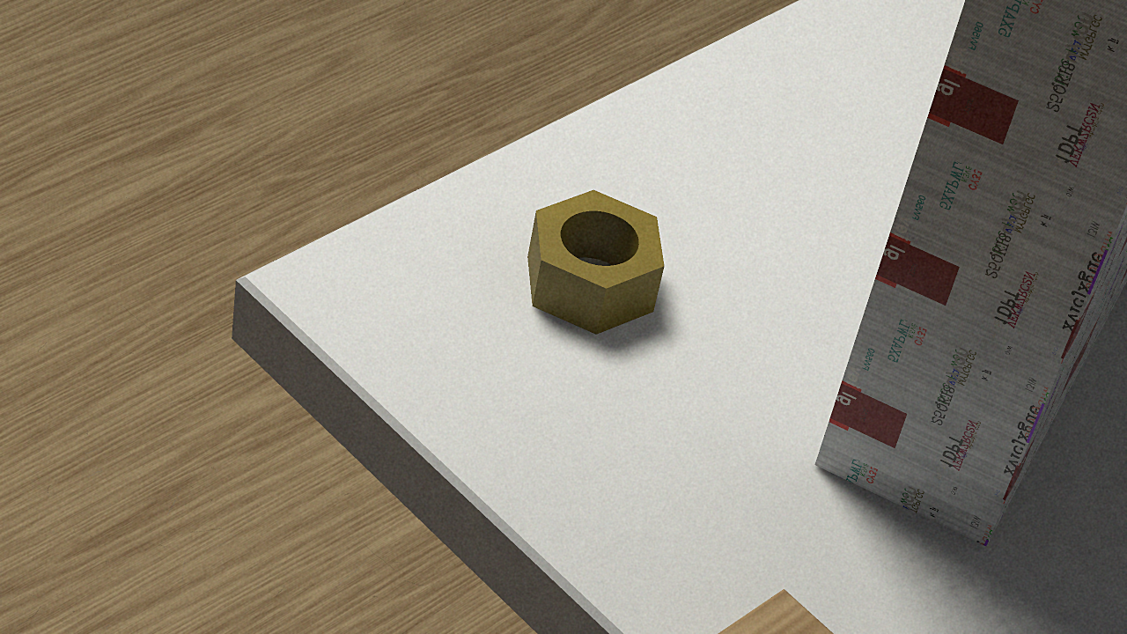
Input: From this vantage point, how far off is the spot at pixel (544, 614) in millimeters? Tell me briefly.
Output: I'd say 710 mm.
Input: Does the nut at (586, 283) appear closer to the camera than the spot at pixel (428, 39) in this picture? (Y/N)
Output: Y
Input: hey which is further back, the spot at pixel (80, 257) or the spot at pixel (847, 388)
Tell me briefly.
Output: It would be the spot at pixel (80, 257).
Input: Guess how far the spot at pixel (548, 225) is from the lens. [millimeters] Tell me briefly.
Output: Close to 769 mm.
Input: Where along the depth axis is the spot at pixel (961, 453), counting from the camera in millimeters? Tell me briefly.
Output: Roughly 710 mm from the viewpoint.
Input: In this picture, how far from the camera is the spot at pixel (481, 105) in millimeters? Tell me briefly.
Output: 1884 mm, roughly.
